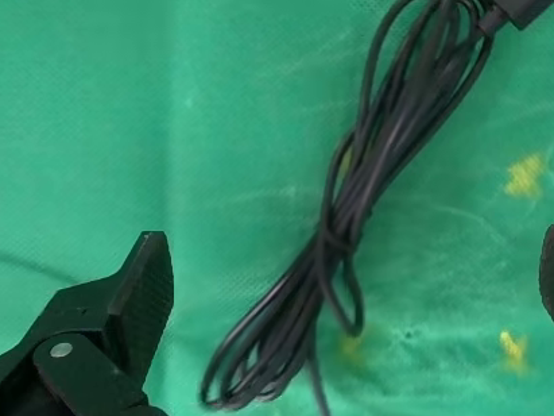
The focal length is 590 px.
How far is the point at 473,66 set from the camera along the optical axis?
173 mm

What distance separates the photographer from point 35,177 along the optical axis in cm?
17.4

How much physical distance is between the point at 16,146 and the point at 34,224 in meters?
0.023

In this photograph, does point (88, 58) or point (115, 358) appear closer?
point (115, 358)

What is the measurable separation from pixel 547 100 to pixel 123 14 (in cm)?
13.1

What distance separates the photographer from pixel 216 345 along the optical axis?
18.2cm

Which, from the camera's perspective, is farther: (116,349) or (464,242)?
(464,242)

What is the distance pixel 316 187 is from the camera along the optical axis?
179 millimetres

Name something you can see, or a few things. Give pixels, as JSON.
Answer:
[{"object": "thin black cord", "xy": [376, 181]}]

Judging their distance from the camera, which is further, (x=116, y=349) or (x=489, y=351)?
(x=489, y=351)

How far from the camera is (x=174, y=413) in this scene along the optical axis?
0.184 metres

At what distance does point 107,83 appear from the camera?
0.172 m

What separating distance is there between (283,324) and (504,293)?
0.073m

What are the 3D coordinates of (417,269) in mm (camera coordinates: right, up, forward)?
(45, -19, 183)

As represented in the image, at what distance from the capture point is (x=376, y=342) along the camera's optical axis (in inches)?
7.30

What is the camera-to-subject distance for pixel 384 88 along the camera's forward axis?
0.563 feet

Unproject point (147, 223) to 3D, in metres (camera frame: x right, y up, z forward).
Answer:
(-0.038, -0.005, 0.177)

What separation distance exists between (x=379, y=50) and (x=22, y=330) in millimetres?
134
